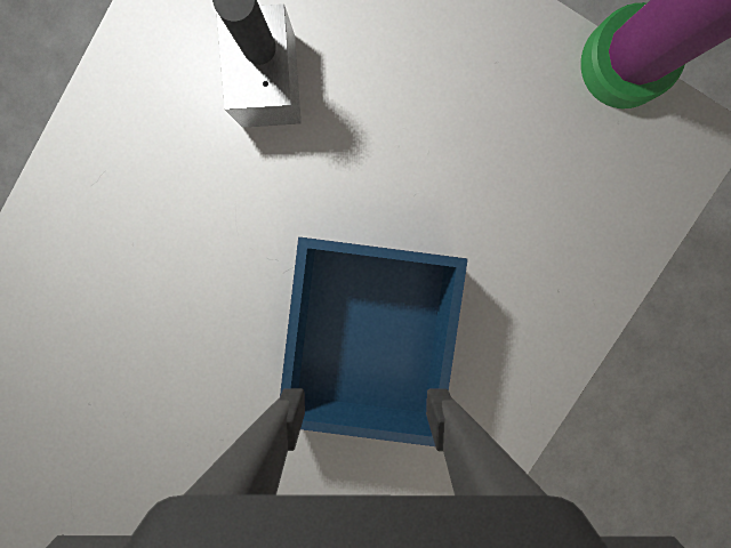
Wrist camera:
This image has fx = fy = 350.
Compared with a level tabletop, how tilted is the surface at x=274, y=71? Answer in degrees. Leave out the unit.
0

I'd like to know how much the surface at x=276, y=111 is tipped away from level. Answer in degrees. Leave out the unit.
89

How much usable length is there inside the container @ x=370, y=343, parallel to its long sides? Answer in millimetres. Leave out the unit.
154

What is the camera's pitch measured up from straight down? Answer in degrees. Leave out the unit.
4

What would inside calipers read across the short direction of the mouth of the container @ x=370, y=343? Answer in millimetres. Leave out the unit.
131

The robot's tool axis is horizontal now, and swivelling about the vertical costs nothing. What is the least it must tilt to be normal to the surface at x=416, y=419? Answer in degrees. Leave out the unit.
0

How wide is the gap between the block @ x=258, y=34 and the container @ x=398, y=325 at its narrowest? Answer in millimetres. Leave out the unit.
116

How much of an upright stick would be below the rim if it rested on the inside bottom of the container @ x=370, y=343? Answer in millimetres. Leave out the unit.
48

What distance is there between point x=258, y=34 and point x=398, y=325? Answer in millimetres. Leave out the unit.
278

